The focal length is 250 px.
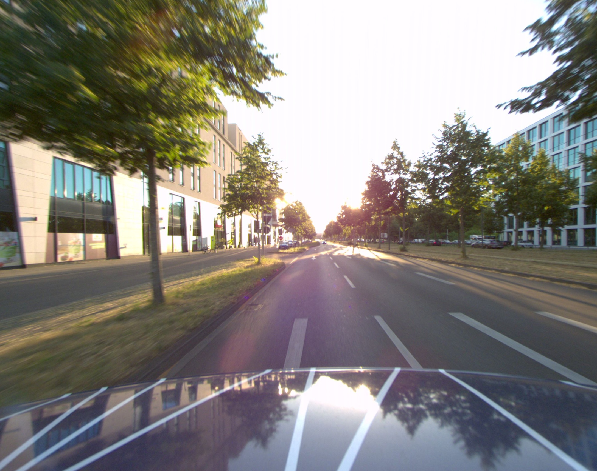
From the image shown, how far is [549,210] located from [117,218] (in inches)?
1878

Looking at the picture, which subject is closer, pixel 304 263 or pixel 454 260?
pixel 454 260

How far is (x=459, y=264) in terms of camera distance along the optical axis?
1241cm

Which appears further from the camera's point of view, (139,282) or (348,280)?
(139,282)

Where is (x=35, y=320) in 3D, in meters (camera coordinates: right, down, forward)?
(-6.06, 1.99, 6.16)

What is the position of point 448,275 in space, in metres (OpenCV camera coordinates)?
(6.35, 1.69, 10.09)

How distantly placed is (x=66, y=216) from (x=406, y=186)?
2597 cm

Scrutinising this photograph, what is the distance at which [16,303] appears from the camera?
311 inches

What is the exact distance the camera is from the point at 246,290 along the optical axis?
7615 millimetres

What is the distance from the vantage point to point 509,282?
8033mm

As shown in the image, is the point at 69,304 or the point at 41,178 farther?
the point at 41,178

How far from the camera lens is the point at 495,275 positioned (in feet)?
30.8

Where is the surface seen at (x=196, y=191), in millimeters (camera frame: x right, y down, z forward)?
(-13538, -5799, 34762)

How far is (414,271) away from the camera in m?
11.7

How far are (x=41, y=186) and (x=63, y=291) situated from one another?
34.9 ft

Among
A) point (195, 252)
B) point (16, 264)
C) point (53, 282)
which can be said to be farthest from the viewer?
point (195, 252)

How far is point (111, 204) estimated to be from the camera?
21234 mm

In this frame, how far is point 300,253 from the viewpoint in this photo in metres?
29.8

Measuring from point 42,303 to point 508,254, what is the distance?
28.1 m

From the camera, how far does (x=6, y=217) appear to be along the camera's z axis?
46.9 feet

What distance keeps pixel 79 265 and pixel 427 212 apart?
44.1 meters

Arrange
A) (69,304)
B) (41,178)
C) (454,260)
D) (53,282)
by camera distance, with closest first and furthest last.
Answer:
(69,304) → (53,282) → (454,260) → (41,178)

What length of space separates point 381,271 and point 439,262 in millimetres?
4850
